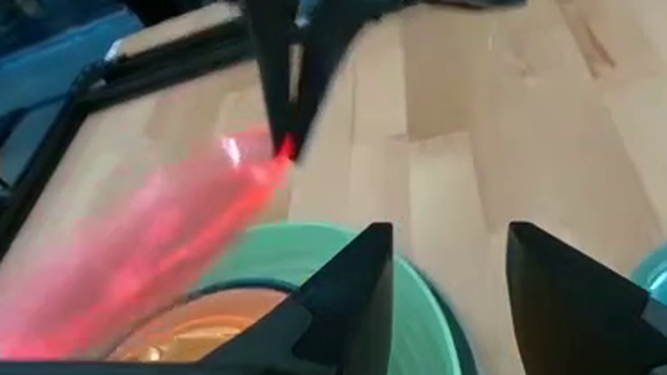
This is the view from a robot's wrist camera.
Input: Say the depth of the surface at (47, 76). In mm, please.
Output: Estimated at 3338 mm.
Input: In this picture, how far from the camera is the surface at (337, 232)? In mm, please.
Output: I'd say 342 mm.
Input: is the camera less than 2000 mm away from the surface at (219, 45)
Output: yes
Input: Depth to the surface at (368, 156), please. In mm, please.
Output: Roughly 433 mm from the viewpoint.
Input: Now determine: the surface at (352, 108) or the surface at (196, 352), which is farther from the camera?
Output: Looks like the surface at (352, 108).
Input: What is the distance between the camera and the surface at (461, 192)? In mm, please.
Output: Estimated at 370 mm.
